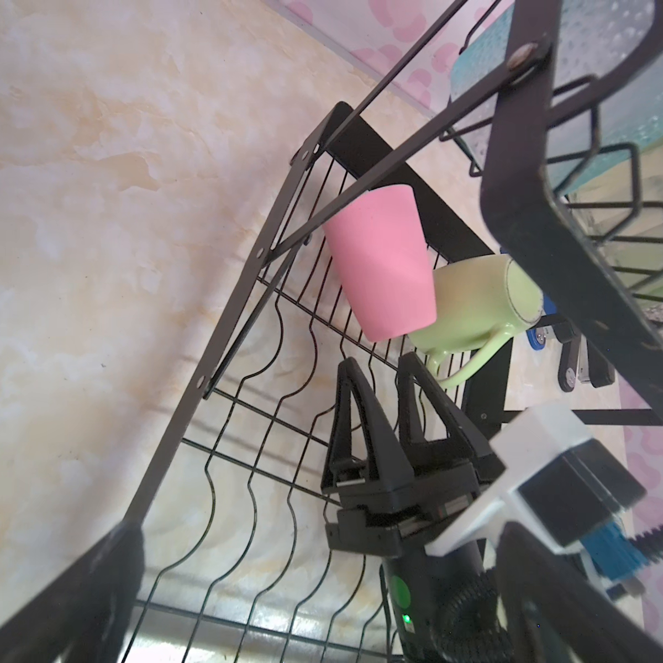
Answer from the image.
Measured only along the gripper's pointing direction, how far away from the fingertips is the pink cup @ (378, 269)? Along the gripper's pointing direction, the pink cup @ (378, 269) lies ahead of the fingertips by 0.197 metres.
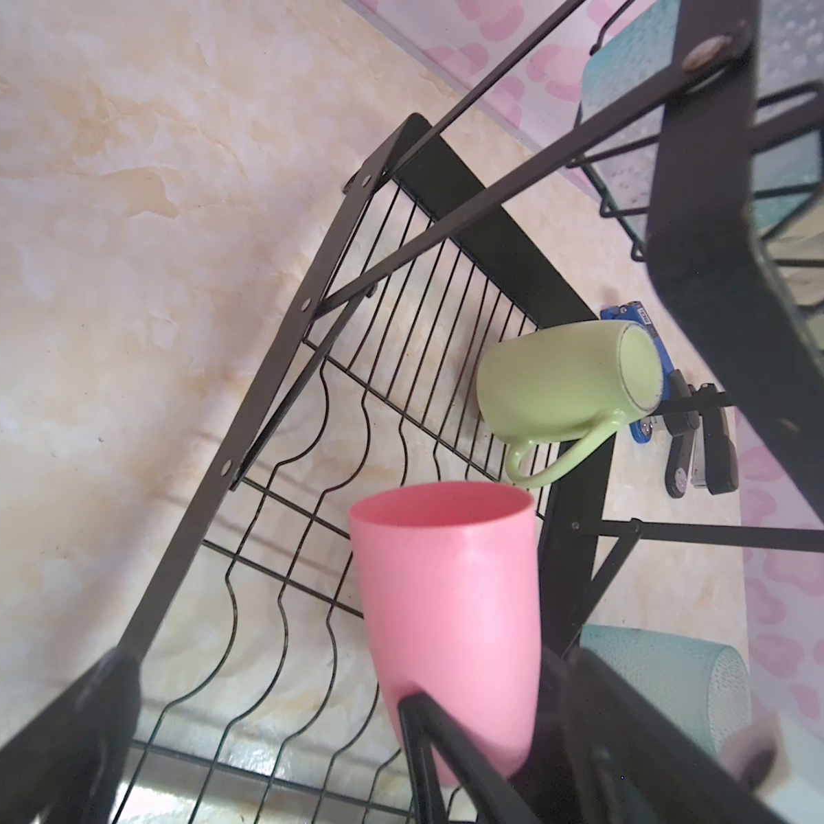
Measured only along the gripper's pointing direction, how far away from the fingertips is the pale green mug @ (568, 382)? Along the gripper's pointing direction, the pale green mug @ (568, 382) lies ahead of the fingertips by 0.221 metres.
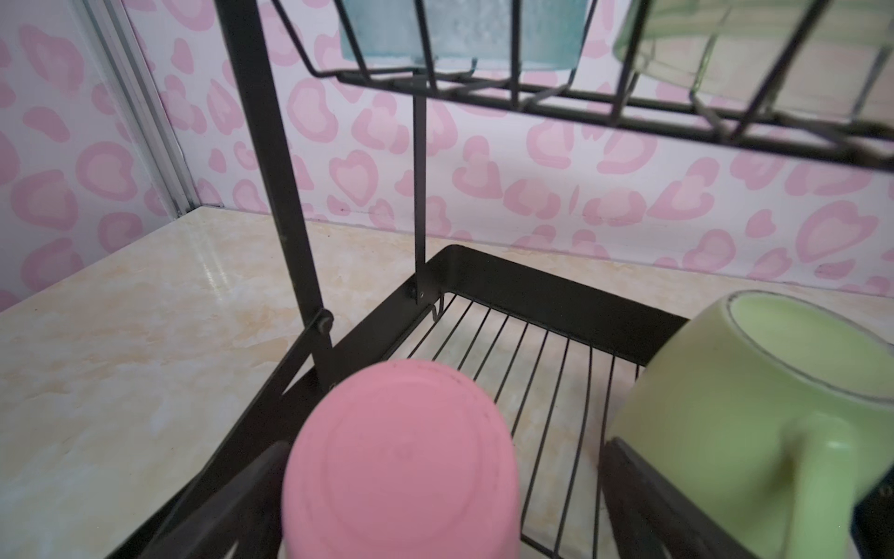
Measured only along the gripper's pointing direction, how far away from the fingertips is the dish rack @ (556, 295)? Along the gripper's pointing direction, the dish rack @ (556, 295) lies ahead of the fingertips by 0.162 metres.
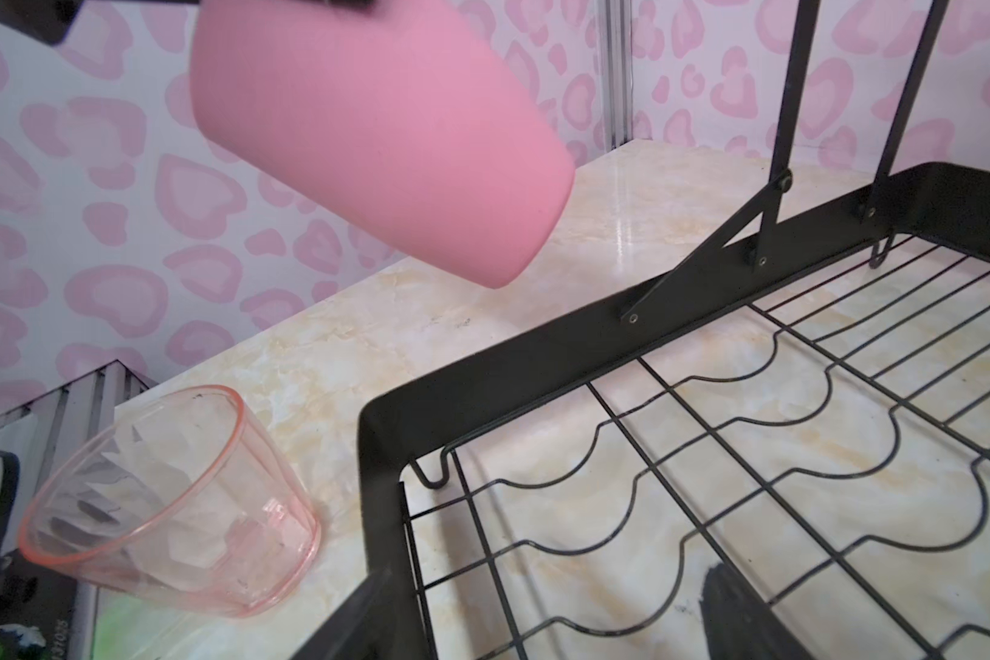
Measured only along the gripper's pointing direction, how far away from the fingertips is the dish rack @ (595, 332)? Along the gripper's pointing direction, the dish rack @ (595, 332) lies ahead of the fingertips by 0.156 metres.
